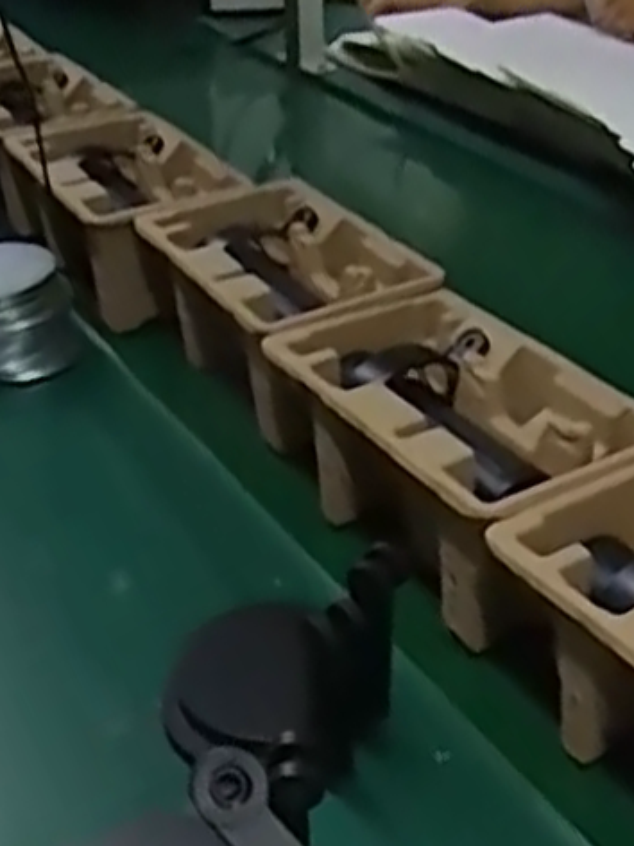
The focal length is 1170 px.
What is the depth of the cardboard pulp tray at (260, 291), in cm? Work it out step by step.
Edges: (135, 220), (443, 280)
True size ≈ 23.9 cm
Size in pixels = √((443 − 135)² + (280 − 220)²) = 314 px
Distance = focal length × true size / size in pixels = 1170 × 23.9 / 314 = 89.1 cm
